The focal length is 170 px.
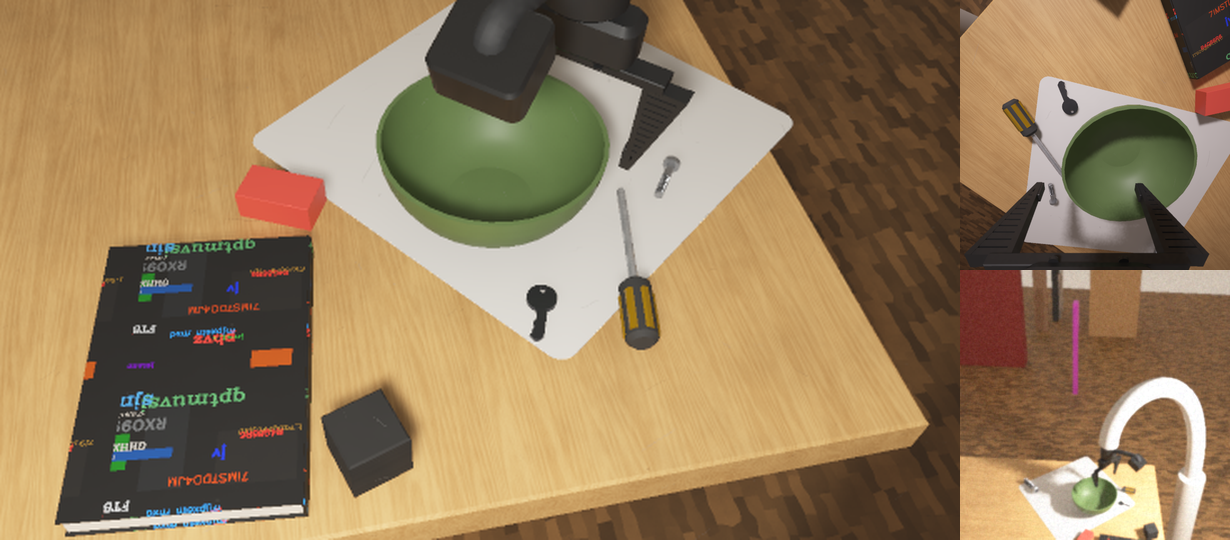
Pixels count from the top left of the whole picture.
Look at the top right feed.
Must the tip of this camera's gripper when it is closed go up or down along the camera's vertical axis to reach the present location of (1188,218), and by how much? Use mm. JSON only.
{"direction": "down", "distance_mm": 100}

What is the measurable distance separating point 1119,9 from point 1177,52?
76 millimetres

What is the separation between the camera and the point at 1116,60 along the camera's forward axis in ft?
0.597

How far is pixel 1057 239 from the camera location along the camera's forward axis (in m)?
0.285

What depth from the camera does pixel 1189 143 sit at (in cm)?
16.9

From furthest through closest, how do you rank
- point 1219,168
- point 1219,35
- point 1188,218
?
1. point 1188,218
2. point 1219,168
3. point 1219,35

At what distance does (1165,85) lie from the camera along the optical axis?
0.643 feet

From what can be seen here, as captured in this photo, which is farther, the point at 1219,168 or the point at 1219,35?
the point at 1219,168

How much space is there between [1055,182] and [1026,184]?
4.0cm

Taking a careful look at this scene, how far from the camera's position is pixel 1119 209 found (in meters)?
0.208

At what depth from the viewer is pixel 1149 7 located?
0.165 m

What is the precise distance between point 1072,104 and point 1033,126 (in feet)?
0.168

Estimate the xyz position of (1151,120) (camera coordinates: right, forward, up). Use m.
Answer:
(0.064, 0.188, 0.017)

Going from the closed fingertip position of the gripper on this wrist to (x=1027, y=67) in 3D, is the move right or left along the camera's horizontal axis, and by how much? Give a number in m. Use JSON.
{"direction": "left", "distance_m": 0.068}

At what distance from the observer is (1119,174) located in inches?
9.15

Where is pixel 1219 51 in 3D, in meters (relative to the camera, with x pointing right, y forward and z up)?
(0.127, 0.170, 0.085)

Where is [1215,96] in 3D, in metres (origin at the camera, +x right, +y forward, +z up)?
(0.134, 0.184, 0.043)

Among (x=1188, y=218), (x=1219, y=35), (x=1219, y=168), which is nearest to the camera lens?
(x=1219, y=35)

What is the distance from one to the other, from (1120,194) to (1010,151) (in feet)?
0.511

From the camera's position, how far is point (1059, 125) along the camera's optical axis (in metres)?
0.206

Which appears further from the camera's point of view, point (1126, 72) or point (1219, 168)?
point (1219, 168)

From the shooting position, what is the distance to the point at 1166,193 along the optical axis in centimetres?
20.1

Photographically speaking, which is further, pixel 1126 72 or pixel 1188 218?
pixel 1188 218

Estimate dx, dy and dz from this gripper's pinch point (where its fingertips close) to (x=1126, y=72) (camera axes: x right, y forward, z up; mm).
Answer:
(40, 44, 114)

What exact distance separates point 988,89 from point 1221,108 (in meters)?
0.264

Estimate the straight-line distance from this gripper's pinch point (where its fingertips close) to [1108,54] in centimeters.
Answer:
13.7
